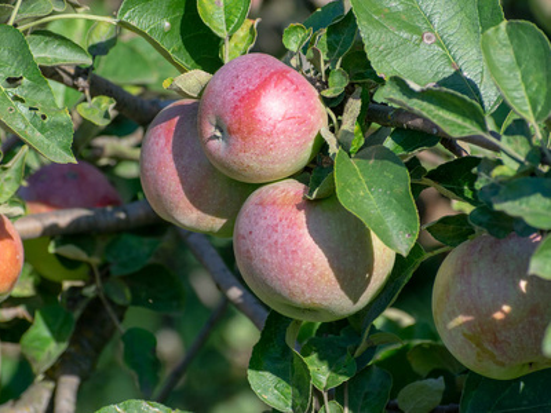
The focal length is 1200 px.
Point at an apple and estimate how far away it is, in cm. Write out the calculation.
Position in the image: (307, 253)
Opposite edges: (238, 214), (378, 292)
Apparent size = √((378 − 238)² + (292 − 214)²) = 160 px
Physical size ≈ 6.4 cm
Depth = focal length × physical size / apparent size = 1200 × 6.4 / 160 = 48.0 cm
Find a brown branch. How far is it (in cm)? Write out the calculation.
Position in the image: (225, 277)
Opposite edges: (181, 229), (263, 325)
Apparent size = √((263 − 181)² + (325 − 229)²) = 126 px
Physical size ≈ 7.4 cm
Depth = focal length × physical size / apparent size = 1200 × 7.4 / 126 = 70.5 cm
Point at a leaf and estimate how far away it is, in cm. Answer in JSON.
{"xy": [14, 88], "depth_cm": 52.6}
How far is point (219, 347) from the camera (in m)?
1.024
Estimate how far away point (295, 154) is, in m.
0.491
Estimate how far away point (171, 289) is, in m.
0.743
